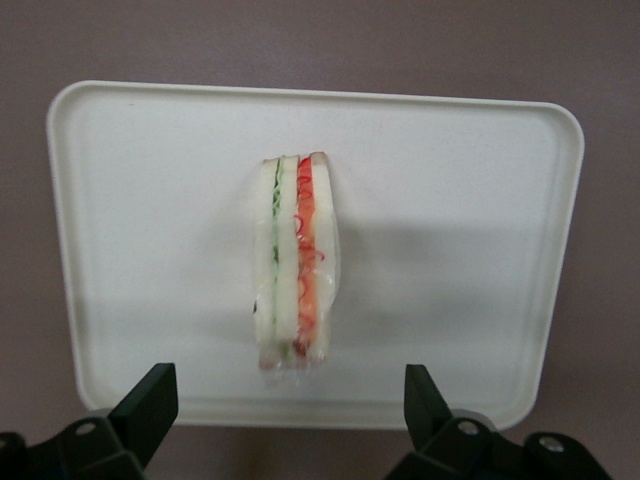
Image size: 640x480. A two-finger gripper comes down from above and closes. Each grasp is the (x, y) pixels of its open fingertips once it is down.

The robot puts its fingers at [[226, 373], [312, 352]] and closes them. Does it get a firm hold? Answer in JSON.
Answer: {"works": false, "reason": "finger_hits_object"}

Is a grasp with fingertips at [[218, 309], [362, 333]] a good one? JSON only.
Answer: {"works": true}

